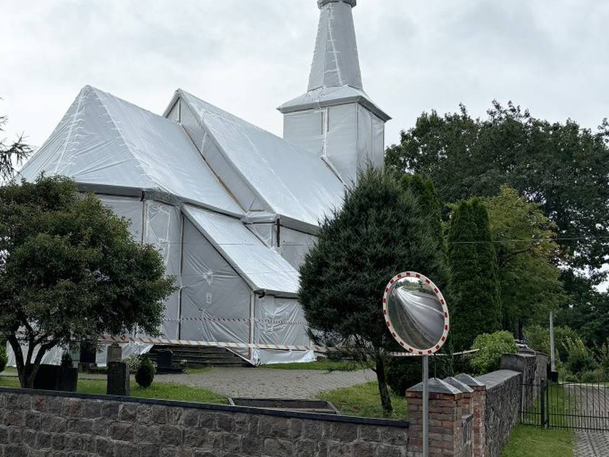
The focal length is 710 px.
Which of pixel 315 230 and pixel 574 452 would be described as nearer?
pixel 574 452

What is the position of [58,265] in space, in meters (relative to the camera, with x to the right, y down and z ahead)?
(-4.34, 0.66, 12.36)

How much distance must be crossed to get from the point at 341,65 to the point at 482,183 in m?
11.3

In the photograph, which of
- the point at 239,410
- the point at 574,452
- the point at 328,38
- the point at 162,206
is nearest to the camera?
the point at 239,410

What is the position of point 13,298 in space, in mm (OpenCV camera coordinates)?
(-5173, 1236, 12418)

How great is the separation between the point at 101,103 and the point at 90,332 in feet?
49.8

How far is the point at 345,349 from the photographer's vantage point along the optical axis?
12720 mm

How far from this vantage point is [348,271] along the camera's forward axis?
12417 mm

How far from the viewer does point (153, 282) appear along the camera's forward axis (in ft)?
44.8

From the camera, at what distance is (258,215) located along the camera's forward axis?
95.4 feet

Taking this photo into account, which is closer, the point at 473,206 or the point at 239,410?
the point at 239,410

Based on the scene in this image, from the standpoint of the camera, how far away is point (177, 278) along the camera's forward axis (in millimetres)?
25579

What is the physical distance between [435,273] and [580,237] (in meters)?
33.5

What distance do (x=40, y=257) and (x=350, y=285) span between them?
543 cm

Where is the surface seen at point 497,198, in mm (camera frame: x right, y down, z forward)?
(8986, -1415, 33541)

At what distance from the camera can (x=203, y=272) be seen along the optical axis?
25492mm

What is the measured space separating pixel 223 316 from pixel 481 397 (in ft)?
56.4

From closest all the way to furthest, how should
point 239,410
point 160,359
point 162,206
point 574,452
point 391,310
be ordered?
1. point 391,310
2. point 239,410
3. point 574,452
4. point 160,359
5. point 162,206

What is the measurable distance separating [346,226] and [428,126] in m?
41.1

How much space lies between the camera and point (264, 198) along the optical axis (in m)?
29.1

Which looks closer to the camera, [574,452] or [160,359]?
[574,452]

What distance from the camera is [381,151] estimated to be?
4277cm

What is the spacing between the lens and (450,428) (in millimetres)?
6568
